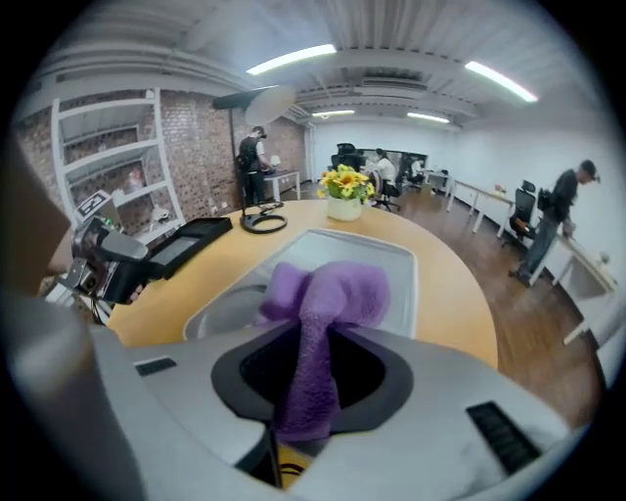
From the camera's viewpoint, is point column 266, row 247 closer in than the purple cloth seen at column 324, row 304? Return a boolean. false
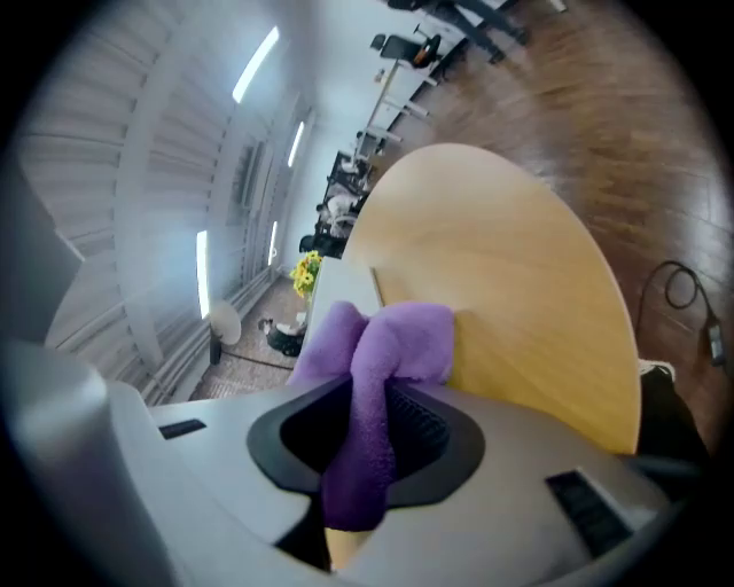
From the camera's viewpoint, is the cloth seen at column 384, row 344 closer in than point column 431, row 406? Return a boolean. false
